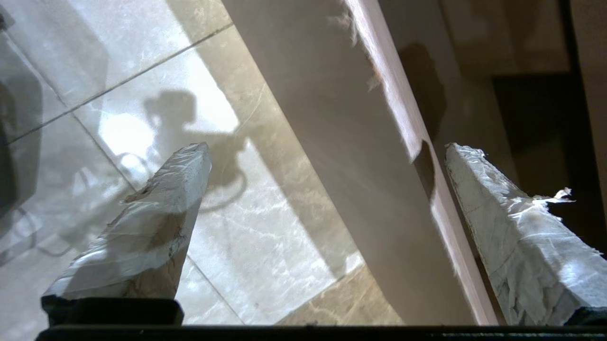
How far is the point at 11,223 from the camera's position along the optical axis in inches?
16.75

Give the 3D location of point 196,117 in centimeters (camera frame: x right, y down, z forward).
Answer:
(-16.3, -8.4, 44.9)

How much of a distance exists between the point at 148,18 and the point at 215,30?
0.088 m

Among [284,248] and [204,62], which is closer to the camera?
[204,62]

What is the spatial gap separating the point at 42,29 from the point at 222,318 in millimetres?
511

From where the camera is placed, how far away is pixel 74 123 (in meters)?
0.417

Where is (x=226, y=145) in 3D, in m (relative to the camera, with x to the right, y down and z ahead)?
(-0.124, -0.044, 0.470)

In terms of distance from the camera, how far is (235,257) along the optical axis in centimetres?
52.2

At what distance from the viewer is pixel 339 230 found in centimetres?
56.9

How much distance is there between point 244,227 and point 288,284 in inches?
5.93

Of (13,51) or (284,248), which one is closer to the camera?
(13,51)

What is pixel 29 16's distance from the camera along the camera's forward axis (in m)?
0.377

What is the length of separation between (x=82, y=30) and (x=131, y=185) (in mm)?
216

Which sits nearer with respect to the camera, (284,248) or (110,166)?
(110,166)

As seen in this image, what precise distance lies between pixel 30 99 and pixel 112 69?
0.111 meters

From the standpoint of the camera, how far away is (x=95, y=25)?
15.53 inches

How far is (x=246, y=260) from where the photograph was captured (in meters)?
0.530

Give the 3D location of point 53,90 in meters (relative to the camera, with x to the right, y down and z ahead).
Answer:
(-0.337, -0.111, 0.401)

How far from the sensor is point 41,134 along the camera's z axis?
1.351 feet

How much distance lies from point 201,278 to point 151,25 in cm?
39.5

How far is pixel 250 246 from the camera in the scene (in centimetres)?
52.5
